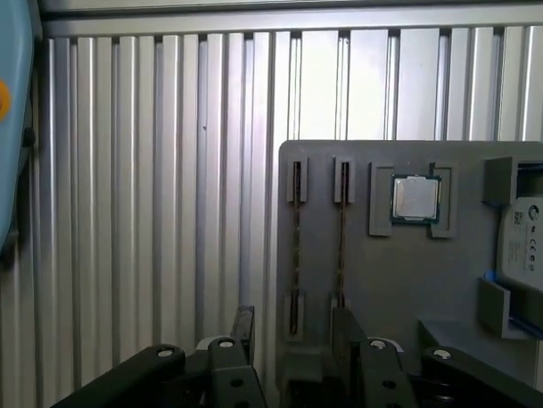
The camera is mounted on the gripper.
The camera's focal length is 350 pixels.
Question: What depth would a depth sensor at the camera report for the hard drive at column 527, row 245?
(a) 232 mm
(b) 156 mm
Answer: (a) 232 mm

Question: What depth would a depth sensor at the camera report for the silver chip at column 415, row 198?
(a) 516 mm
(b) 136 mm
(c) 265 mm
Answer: (c) 265 mm

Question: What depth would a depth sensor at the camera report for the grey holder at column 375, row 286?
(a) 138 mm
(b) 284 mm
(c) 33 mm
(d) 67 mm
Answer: (b) 284 mm

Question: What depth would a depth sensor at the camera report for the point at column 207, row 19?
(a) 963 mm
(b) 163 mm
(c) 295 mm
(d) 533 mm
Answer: (c) 295 mm

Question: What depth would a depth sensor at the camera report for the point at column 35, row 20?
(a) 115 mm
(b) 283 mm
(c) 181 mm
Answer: (b) 283 mm

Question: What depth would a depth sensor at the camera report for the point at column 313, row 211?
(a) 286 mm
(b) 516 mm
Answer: (a) 286 mm

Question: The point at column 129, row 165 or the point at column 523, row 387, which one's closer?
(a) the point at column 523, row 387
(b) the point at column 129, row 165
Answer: (a) the point at column 523, row 387

